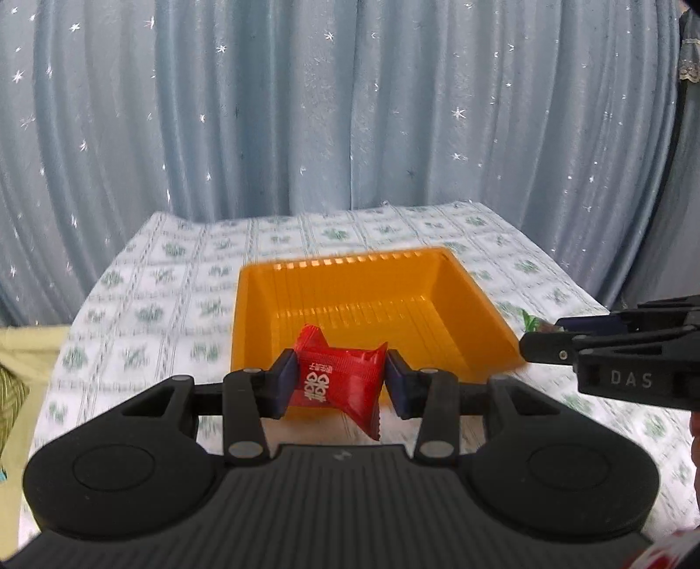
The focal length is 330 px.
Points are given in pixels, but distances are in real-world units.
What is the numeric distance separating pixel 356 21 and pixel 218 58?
0.273 meters

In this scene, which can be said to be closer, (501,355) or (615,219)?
(501,355)

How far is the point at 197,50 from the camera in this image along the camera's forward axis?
46.5cm

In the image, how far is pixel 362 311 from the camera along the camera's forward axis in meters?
0.421

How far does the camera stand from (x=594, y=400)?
0.285 meters

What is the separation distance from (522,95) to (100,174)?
103.9 cm

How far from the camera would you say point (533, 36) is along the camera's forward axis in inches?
22.10

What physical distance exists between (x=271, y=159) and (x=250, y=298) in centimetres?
41.3

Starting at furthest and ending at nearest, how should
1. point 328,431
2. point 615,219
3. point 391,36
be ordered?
point 615,219 → point 391,36 → point 328,431

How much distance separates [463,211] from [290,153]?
15.58 inches

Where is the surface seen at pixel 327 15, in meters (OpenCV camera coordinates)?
(-0.025, -0.461, 0.443)

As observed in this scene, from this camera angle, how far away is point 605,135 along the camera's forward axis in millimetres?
783

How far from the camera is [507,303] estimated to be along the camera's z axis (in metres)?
0.433

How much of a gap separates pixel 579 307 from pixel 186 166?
772 millimetres

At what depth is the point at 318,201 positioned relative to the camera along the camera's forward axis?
2.206 feet

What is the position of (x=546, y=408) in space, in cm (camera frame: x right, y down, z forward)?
(5.5, 3.6, 7.0)

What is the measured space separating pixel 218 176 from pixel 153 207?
0.161 meters

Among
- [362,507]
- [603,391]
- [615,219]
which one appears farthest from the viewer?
[615,219]

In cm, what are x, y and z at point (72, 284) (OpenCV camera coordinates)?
(-68.9, 2.1, 63.0)

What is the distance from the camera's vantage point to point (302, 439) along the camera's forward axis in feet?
0.913

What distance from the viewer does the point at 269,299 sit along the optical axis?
40.1 cm

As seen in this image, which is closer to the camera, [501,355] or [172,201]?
[501,355]

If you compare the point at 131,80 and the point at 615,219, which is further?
the point at 615,219
